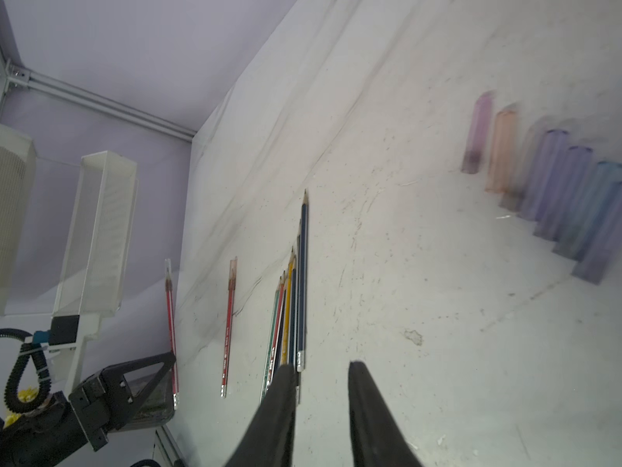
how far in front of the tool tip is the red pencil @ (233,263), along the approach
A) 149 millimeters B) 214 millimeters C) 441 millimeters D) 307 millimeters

D

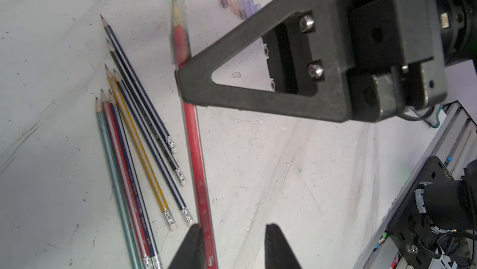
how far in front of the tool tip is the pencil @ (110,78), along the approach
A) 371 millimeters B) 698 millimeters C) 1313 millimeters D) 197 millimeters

D

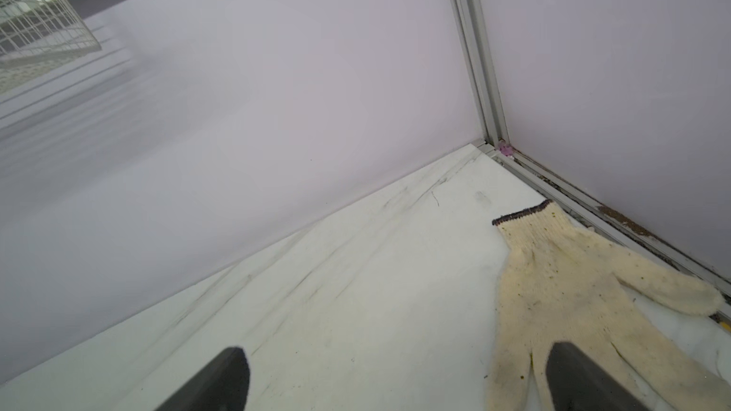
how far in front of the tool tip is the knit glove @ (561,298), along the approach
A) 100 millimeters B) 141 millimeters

B

